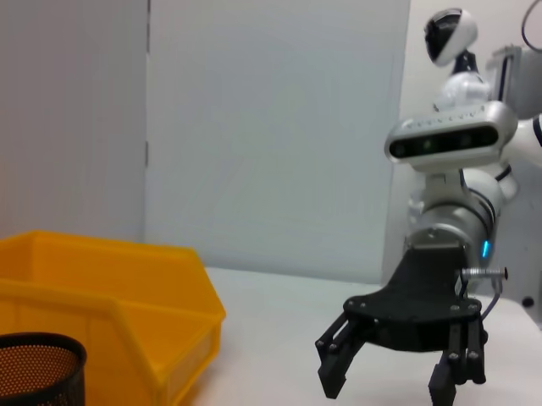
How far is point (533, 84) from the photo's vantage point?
1.877m

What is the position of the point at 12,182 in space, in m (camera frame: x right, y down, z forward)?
(-0.269, -0.025, 0.554)

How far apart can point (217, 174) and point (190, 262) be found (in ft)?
1.208

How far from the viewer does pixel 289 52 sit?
787 millimetres

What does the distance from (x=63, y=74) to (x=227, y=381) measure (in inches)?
15.97

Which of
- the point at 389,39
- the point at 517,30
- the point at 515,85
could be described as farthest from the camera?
the point at 517,30

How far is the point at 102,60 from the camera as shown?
703 millimetres

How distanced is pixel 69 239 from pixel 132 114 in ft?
1.086

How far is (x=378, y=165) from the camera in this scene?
77.9cm

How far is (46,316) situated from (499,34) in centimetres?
245.2

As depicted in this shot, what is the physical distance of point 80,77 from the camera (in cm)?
65.9

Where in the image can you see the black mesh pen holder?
[39,369]

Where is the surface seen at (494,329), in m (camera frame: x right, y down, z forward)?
(0.285, 0.155, 0.650)

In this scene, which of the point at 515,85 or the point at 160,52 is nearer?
the point at 160,52

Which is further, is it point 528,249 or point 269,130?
point 528,249

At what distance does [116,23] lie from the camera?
0.731 metres

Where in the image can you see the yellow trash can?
[109, 296]

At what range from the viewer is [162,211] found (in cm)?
87.4

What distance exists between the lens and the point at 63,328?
38.9 centimetres
